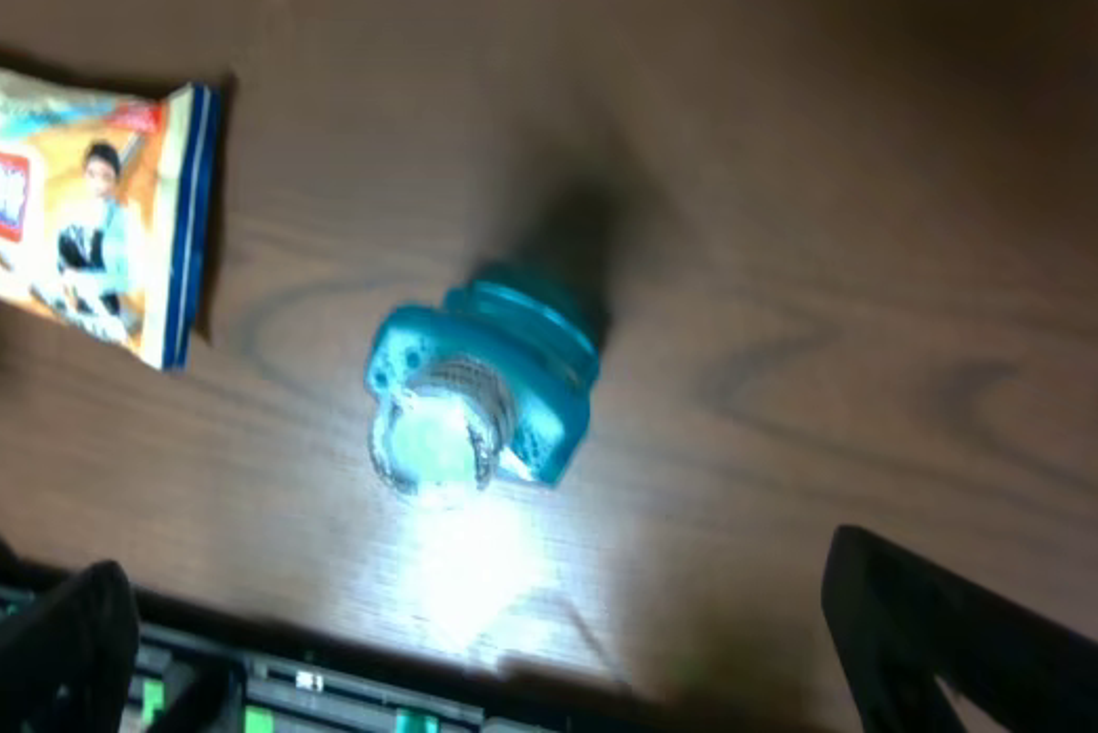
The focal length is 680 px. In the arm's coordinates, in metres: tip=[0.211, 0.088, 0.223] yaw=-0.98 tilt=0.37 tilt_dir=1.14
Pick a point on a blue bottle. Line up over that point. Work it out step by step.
Blue bottle: at (486, 362)
Where the gripper would land: (530, 435)
Offset right in the image ≈ -0.011 m
Offset up in the image ≈ 0.021 m
Image right, in the arm's axes = (cos(yaw), sin(yaw)) = (cos(-0.98), sin(-0.98)) = (0.557, -0.830)
Image up, in the arm's axes = (-sin(yaw), cos(yaw)) = (0.830, 0.557)
Move = offset right × image right + offset up × image up = -0.011 × (0.557, -0.830) + 0.021 × (0.830, 0.557) = (0.011, 0.021) m
Goal = tip + move = (0.211, 0.088) + (0.011, 0.021) = (0.222, 0.109) m
Length of the move = √(0.011² + 0.021²) = 0.024 m
Already lined up (within 0.02 m)? 0.024 ≥ 0.02, so no
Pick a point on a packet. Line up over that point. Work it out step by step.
Packet: at (17, 183)
Where the gripper would land: (530, 435)
Offset right in the image ≈ -0.250 m
Offset up in the image ≈ 0.086 m
Image right, in the arm's axes = (cos(yaw), sin(yaw)) = (cos(-0.98), sin(-0.98)) = (0.557, -0.830)
Image up, in the arm's axes = (-sin(yaw), cos(yaw)) = (0.830, 0.557)
Move = offset right × image right + offset up × image up = -0.250 × (0.557, -0.830) + 0.086 × (0.830, 0.557) = (-0.068, 0.255) m
Goal = tip + move = (0.211, 0.088) + (-0.068, 0.255) = (0.143, 0.343) m
Length of the move = √((-0.068)² + 0.255²) = 0.264 m
Already lined up (within 0.02 m)? 0.264 ≥ 0.02, so no
